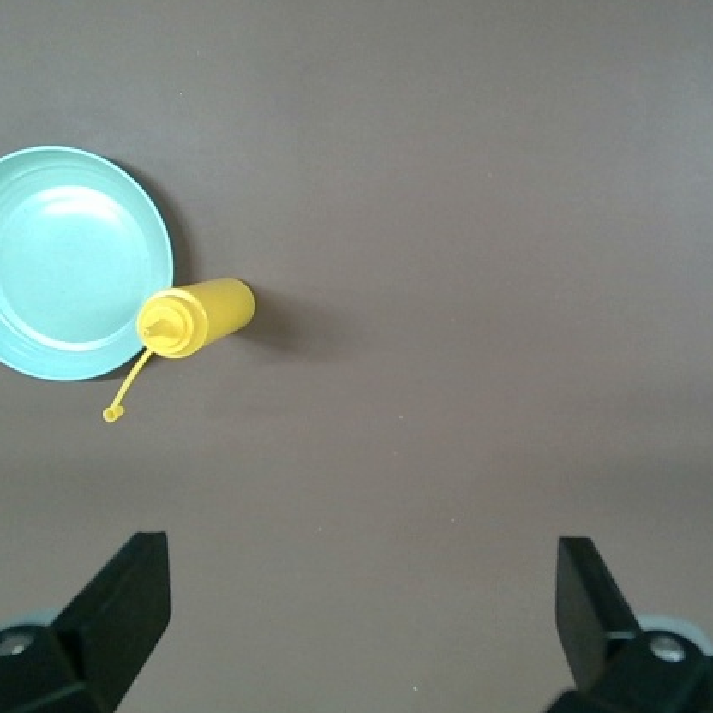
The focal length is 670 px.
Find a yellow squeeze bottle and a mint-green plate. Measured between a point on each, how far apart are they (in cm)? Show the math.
Yellow squeeze bottle: at (180, 319), depth ~ 43.3 cm
Mint-green plate: at (55, 239), depth ~ 57.5 cm
Gap in the image plane ~ 17.4 cm
Depth gap = 57.5 - 43.3 = 14.2 cm
Distance = sqrt(gap in the image plane**2 + depth gap**2) = sqrt(17.4**2 + 14.2**2) = 22.5 cm
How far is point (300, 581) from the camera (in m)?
0.61
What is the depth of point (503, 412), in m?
0.59
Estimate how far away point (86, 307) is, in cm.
58.1
